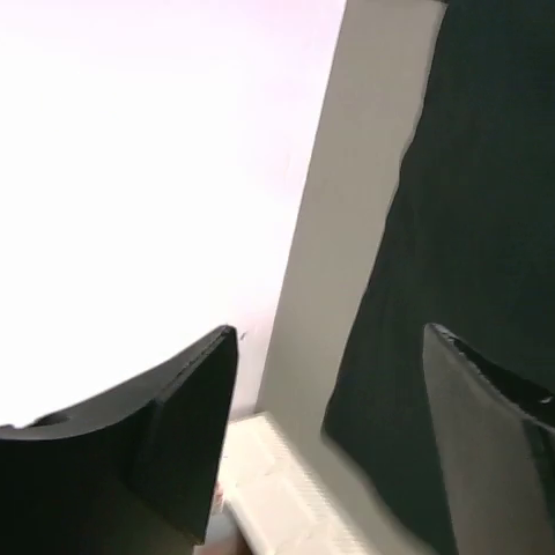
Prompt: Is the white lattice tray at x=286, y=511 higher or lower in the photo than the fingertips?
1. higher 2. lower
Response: 2

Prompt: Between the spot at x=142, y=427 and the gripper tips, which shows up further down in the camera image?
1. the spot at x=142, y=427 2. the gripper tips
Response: 1

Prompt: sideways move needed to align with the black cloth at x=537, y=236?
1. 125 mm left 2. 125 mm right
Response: 2

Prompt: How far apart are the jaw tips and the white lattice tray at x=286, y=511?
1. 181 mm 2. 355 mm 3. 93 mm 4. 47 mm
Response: 2

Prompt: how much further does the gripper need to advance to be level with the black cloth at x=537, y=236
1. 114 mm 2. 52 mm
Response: 1

